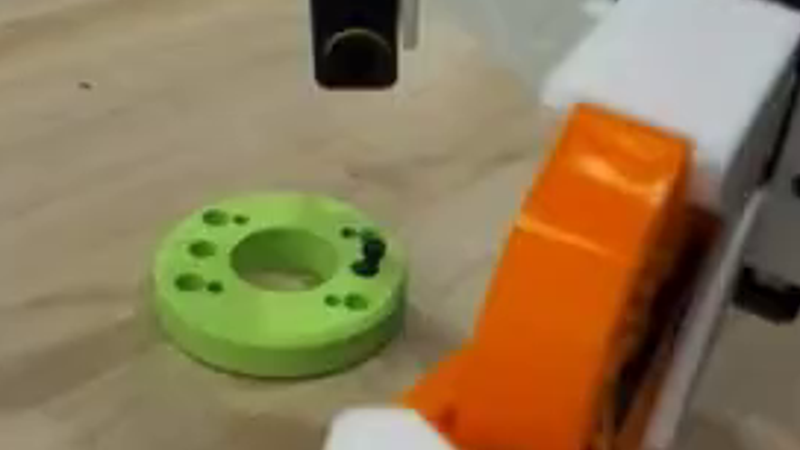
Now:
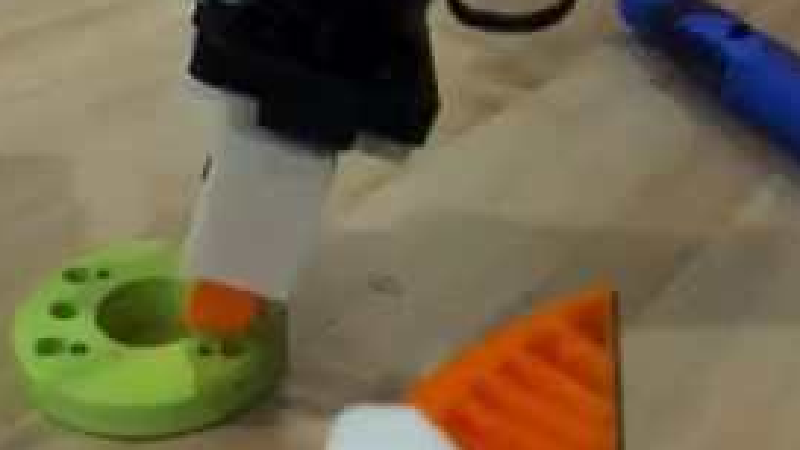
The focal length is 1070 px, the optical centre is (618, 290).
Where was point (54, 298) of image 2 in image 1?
[194, 237]
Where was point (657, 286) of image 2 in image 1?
hidden
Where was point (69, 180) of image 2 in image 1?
[213, 130]
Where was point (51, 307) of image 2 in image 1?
[191, 245]
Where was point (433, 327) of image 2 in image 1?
hidden
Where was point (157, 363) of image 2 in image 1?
[283, 308]
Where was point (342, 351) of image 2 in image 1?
[456, 320]
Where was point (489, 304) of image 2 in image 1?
hidden
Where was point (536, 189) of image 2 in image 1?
hidden
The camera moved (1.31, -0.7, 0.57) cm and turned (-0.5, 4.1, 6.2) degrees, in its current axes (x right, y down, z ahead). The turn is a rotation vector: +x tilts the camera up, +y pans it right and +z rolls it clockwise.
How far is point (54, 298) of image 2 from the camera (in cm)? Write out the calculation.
Match in image 1: (194, 237)
Lens distortion: small
Without the rotation = (194, 237) rotated by (0.5, -4.1, -6.2) degrees = (99, 278)
Disparity in x = 99 - 54 = 45 px
Pixels from centre = 99 - 618 = -519 px
Depth = (focal length * move right - pixels from centre * move ahead) / disparity = (1070 * 1.31 - (-519) * 0.57) / 45 = (1401.7 - (-295.83)) / 45 = 1697.53 / 45 = 37.7 cm
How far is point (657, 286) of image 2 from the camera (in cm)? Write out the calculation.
Match in image 1: hidden, so can't triangulate
Depth ≈ 46.4 cm
